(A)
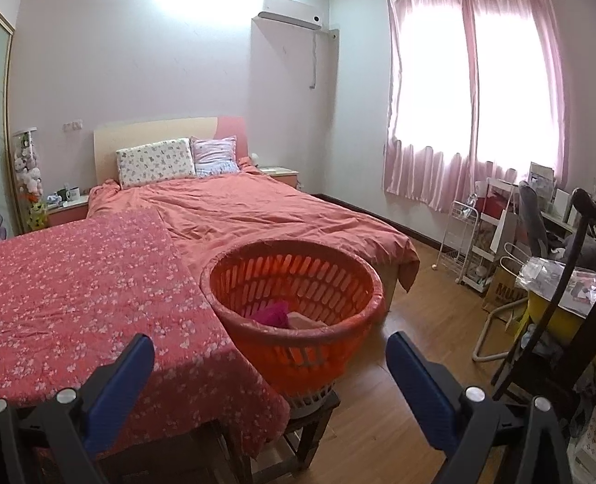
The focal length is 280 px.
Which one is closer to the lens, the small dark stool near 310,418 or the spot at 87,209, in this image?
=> It's the small dark stool near 310,418.
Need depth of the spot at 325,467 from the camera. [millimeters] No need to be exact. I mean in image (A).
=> Its depth is about 701mm.
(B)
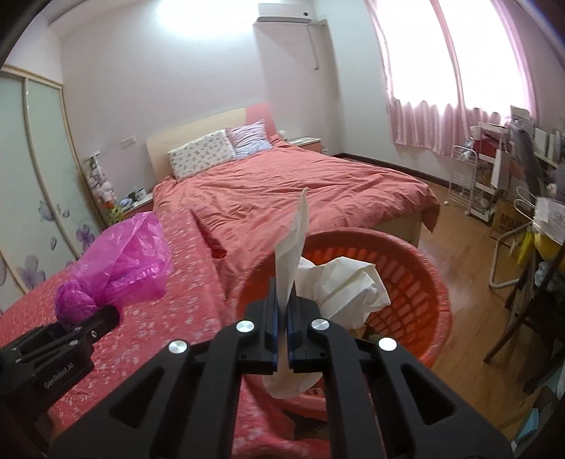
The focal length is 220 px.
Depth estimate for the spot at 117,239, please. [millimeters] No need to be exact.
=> Around 159mm.
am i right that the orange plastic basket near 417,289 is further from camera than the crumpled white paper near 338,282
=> yep
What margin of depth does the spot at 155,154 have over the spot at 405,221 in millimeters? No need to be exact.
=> The spot at 155,154 is farther by 951mm.
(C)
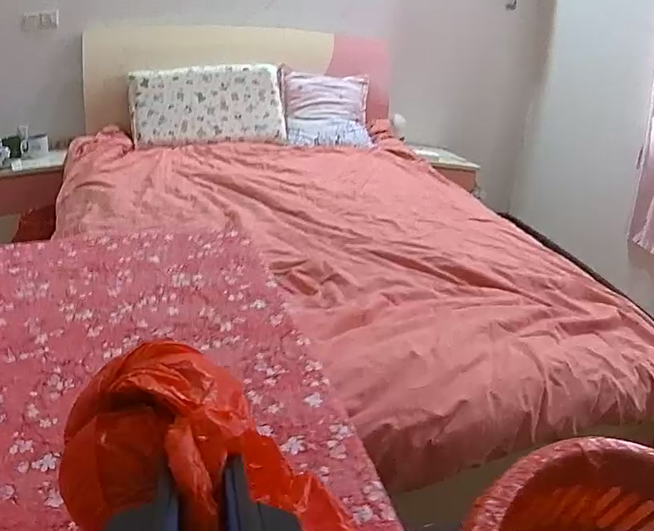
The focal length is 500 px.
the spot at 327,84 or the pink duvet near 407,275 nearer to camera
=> The pink duvet near 407,275 sits closer.
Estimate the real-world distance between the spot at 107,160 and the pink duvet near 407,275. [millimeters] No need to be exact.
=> The distance is about 1249mm.
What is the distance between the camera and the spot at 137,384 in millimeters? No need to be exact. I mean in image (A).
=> Depth: 81mm.
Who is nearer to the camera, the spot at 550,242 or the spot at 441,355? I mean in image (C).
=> The spot at 441,355 is closer to the camera.
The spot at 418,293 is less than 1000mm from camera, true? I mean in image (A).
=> nope
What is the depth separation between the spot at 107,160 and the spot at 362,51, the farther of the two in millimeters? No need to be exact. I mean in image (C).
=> Estimated 679mm.
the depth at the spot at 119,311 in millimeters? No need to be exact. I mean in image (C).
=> I'd estimate 342mm.
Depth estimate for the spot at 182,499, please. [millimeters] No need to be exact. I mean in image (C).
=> I'd say 90mm.
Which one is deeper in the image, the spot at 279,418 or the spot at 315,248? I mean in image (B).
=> The spot at 315,248 is deeper.
